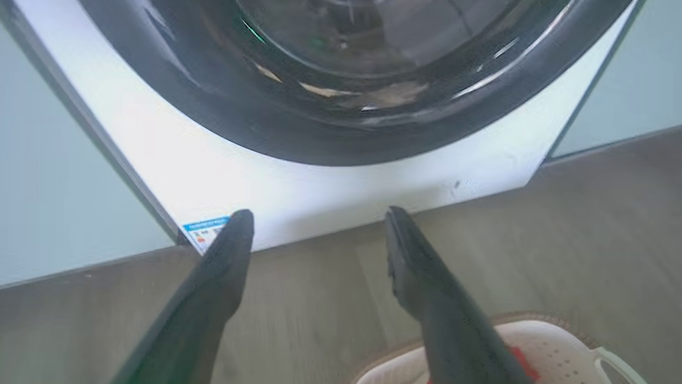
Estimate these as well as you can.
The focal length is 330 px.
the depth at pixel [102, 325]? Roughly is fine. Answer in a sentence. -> The depth at pixel [102, 325] is 0.53 meters.
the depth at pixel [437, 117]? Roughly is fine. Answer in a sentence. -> The depth at pixel [437, 117] is 0.37 meters.
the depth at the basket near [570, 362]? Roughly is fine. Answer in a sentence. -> The depth at the basket near [570, 362] is 0.38 meters.
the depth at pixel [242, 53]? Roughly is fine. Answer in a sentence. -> The depth at pixel [242, 53] is 0.28 meters.
